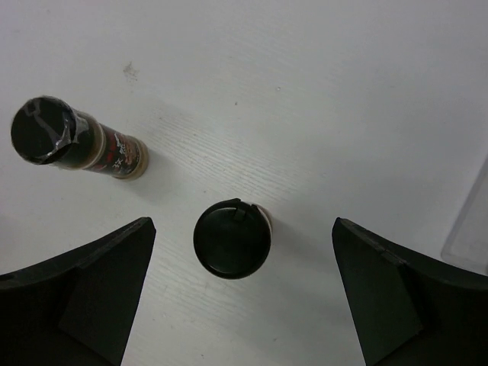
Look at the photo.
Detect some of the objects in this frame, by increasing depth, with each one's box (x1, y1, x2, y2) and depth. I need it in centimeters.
1. spice bottle: [11, 96, 149, 180], 17.1 cm
2. clear plastic container: [441, 159, 488, 275], 23.2 cm

